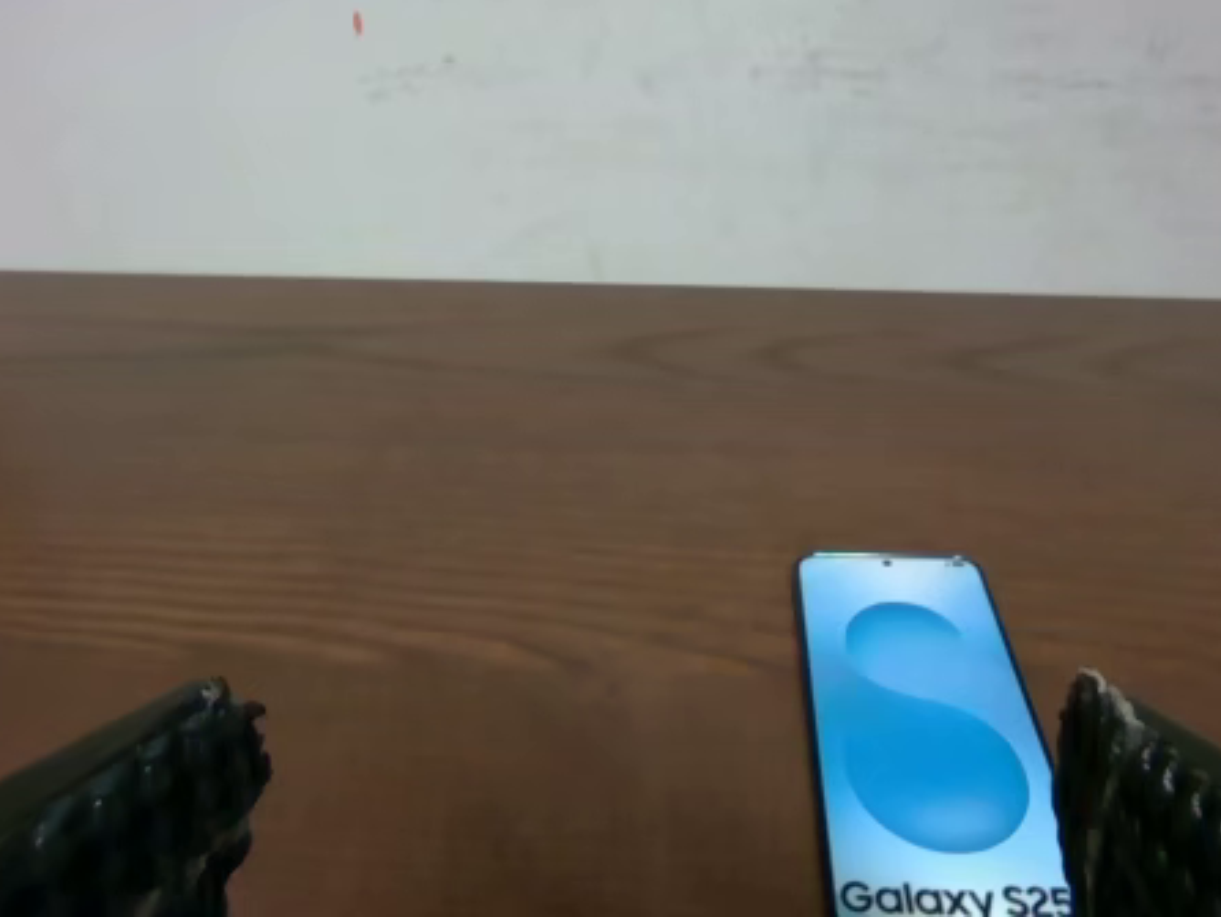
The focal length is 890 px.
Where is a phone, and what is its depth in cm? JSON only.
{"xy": [929, 754], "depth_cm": 28.1}
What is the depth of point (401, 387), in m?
0.493
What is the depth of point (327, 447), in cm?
44.1
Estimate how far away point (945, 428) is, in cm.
46.1
